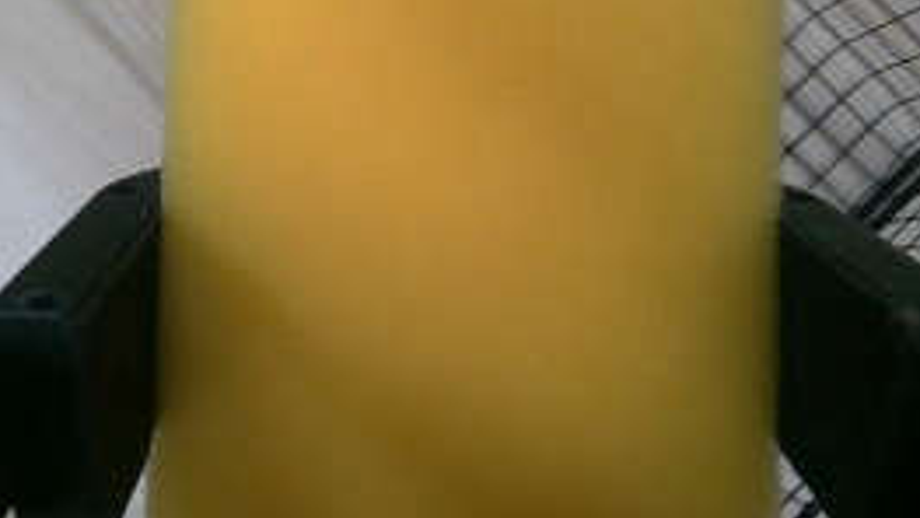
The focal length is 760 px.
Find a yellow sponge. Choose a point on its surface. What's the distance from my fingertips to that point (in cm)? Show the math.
Where the fingertips would meet: at (433, 201), depth ≈ 11.2 cm
Yellow sponge: at (470, 281), depth ≈ 8.0 cm
Ahead = object depth - fingertip depth = 8.0 - 11.2 = -3.2 cm
Right of the fingertips ≈ 0.1 cm
Down from the fingertips ≈ 0.7 cm
Distance = sqrt(ahead^2 + right^2 + down^2) = sqrt((-3.2)^2 + 0.1^2 + 0.7^2) = 3.3 cm
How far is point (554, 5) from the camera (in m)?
0.08
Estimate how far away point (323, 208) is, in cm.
8.0
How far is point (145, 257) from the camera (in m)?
0.08
